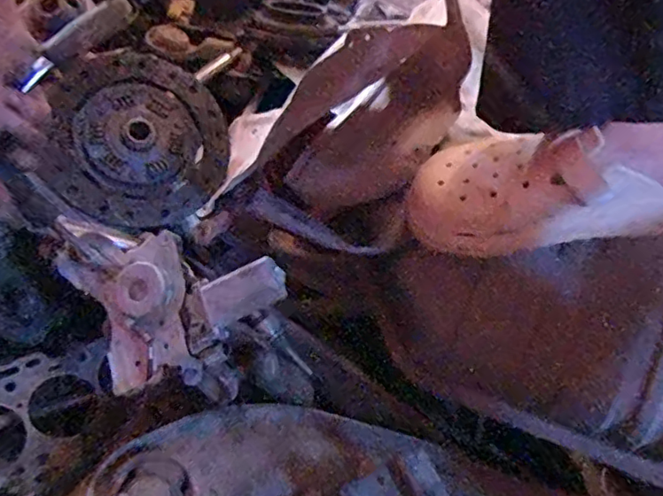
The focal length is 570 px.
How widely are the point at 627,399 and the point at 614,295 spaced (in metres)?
0.084

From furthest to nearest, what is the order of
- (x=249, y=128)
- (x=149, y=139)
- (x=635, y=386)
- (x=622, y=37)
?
(x=249, y=128) → (x=149, y=139) → (x=635, y=386) → (x=622, y=37)

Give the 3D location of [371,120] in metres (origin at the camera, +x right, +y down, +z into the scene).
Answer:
(0.042, -0.132, 0.588)

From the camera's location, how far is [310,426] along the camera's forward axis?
49.6 centimetres

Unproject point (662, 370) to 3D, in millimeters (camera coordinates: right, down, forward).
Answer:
(261, 97, 446)

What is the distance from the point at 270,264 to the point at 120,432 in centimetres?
26.1

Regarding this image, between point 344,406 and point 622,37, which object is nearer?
point 622,37

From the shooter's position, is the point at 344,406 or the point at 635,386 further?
the point at 344,406

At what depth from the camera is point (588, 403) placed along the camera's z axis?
471 millimetres

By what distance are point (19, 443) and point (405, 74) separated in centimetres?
52.4

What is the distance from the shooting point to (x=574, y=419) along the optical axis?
473 millimetres

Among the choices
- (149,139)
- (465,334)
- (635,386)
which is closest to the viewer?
(635,386)

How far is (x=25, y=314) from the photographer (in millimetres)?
611

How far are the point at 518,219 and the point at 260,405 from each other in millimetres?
274

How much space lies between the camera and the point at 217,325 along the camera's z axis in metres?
0.467

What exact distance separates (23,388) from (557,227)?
0.535m

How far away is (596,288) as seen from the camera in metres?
0.479

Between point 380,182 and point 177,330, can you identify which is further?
point 380,182

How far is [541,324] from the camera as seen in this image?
1.627ft

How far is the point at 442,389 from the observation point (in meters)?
0.521

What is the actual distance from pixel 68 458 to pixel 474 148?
1.591 feet

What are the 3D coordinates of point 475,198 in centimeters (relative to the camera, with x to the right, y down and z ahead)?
(11.6, -4.0, 45.5)

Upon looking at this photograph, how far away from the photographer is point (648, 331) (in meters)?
0.459
